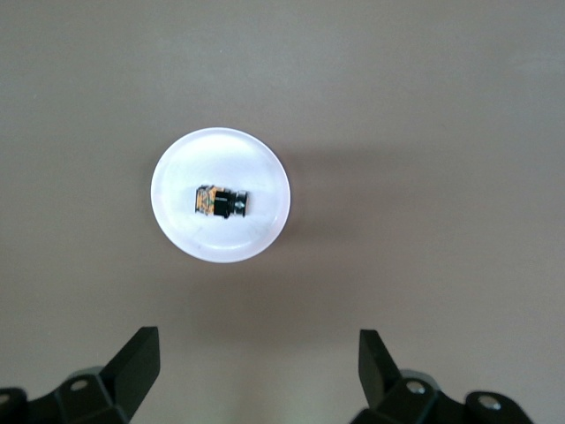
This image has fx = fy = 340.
### Q: fingertip offset to the plate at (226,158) in gripper frame (meters)? Tell me briefly.
Looks like 0.064 m left, 0.098 m up and 0.307 m forward.

